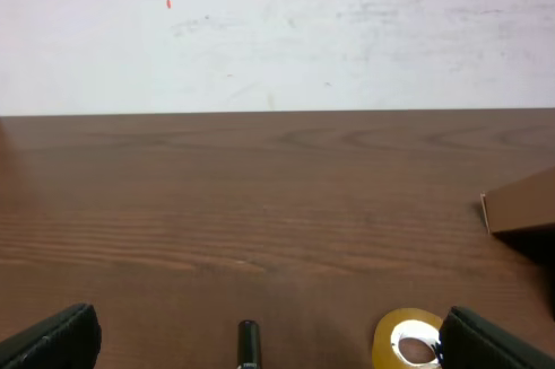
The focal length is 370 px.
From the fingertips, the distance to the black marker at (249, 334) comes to 17.1 cm.
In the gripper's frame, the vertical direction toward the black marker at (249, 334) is down.
